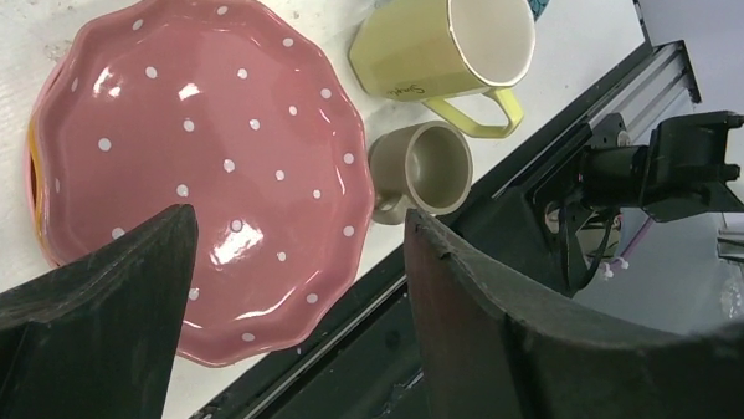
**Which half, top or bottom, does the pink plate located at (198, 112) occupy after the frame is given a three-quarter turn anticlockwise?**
top

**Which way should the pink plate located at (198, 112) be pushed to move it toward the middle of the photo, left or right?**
right

